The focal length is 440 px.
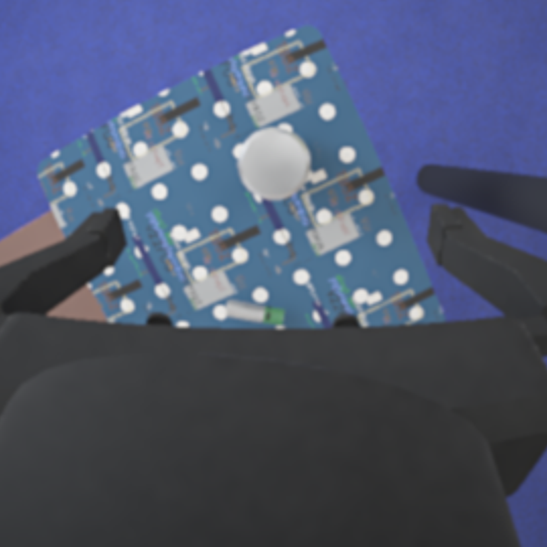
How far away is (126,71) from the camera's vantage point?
1104mm

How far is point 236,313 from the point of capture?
53.1 centimetres

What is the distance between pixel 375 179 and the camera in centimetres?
50.1

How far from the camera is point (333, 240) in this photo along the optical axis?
52.3 cm

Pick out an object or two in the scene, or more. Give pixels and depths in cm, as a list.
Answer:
- battery [254, 313]: 53.0 cm
- can [274, 163]: 38.1 cm

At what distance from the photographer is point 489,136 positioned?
1123 millimetres

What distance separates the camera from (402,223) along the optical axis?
1.690ft

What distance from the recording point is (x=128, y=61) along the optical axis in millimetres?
1096
